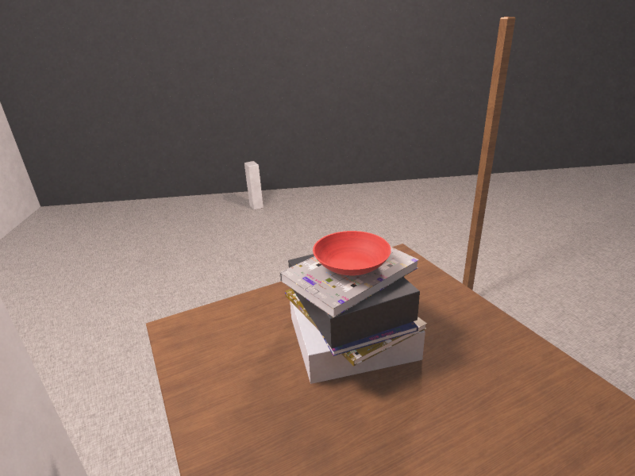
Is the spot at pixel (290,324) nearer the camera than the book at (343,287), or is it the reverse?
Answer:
The book at (343,287) is closest.
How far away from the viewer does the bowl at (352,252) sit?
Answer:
0.810 metres or so.
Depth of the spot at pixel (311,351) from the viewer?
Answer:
I'd estimate 0.735 metres.
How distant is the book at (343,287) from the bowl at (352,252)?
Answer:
approx 0.112 metres
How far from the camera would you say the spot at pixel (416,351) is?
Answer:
The camera is 0.785 metres from the spot at pixel (416,351).
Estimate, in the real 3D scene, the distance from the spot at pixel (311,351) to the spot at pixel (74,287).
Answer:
Around 2.284 metres.
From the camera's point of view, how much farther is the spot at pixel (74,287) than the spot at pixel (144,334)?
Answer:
About 0.403 metres further away.
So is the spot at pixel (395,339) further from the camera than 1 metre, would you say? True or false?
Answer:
false
